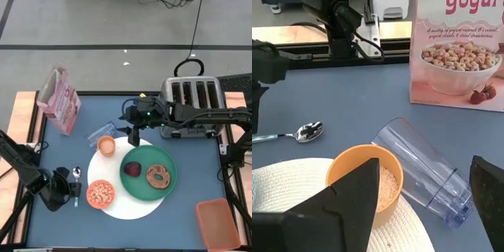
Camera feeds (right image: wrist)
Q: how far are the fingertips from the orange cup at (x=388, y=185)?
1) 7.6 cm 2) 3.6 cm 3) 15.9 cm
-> 3) 15.9 cm
